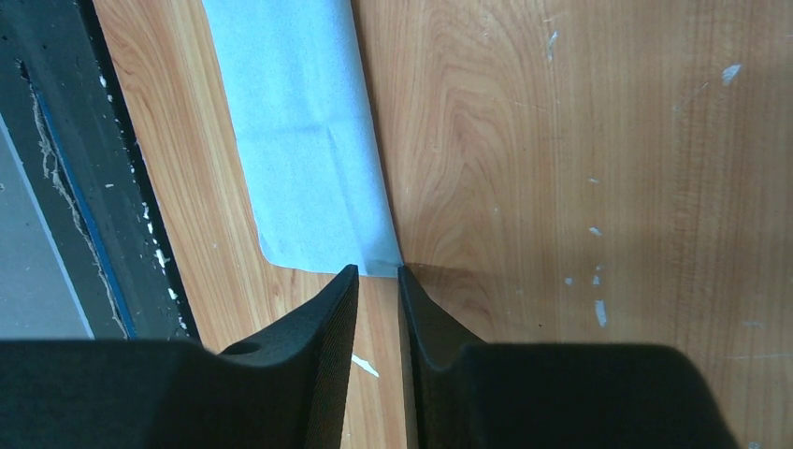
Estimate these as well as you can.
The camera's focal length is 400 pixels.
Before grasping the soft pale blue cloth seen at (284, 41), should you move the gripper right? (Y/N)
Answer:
N
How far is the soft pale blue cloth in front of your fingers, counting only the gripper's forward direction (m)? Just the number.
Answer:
0.059
